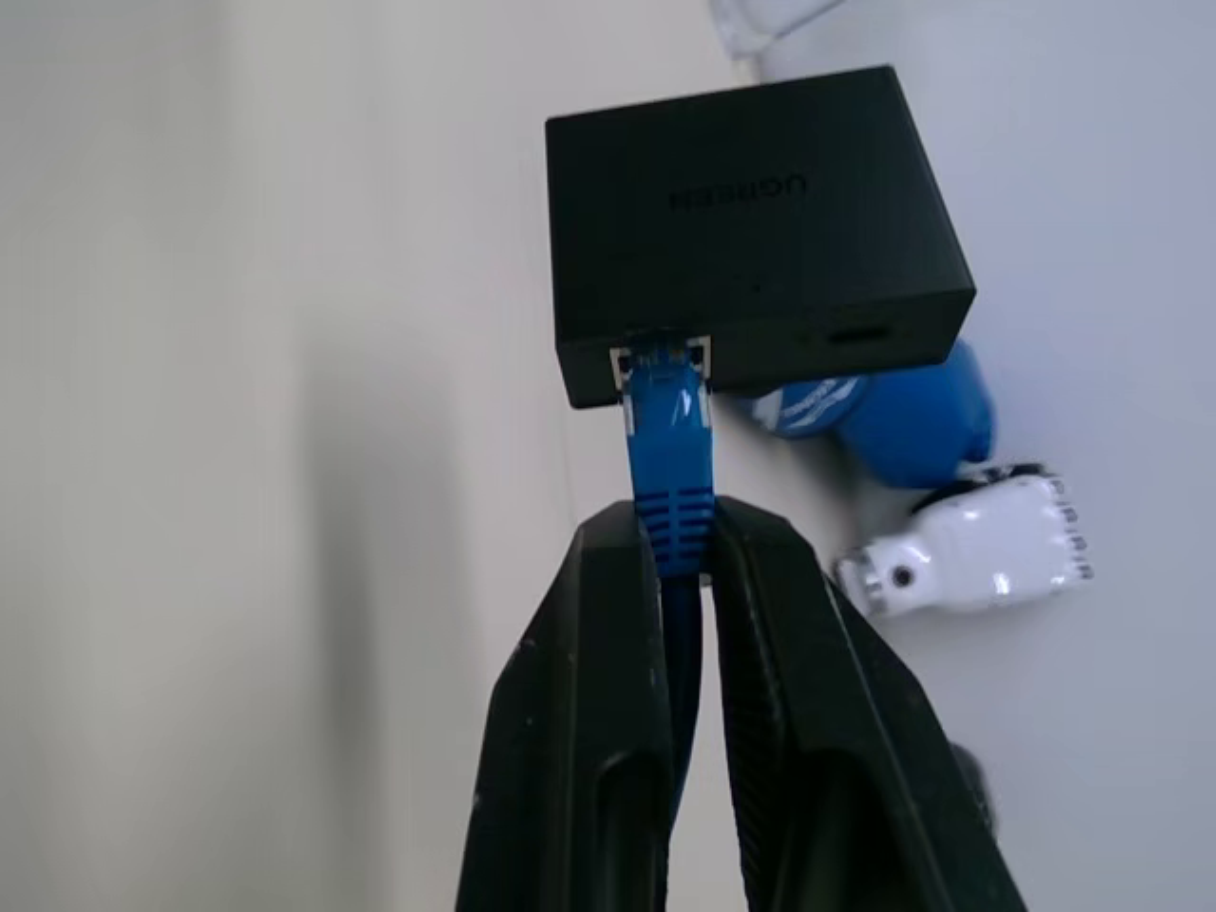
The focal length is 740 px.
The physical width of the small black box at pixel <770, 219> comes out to 0.054 metres.
